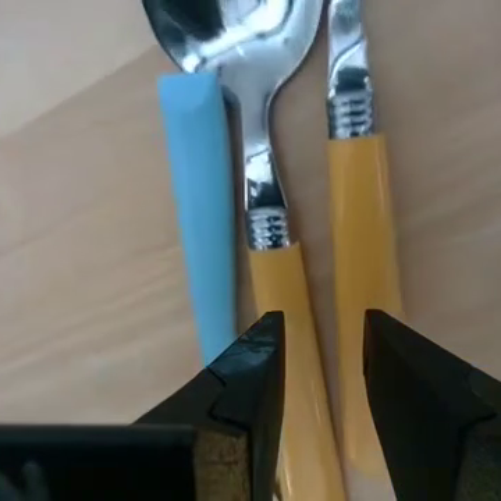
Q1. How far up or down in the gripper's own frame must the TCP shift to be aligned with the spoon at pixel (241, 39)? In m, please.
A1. up by 0.066 m

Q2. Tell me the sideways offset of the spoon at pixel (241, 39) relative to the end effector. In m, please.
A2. left by 0.018 m

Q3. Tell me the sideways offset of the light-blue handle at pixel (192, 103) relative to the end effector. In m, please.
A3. left by 0.030 m

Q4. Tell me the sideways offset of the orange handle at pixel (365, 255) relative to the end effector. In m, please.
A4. right by 0.012 m

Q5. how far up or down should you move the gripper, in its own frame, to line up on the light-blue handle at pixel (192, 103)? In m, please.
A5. up by 0.052 m

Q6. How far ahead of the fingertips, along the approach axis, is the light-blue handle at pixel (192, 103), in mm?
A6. 15 mm

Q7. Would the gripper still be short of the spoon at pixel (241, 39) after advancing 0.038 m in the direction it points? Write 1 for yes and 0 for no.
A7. 0

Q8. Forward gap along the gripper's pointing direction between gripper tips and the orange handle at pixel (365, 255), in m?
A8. 0.006 m

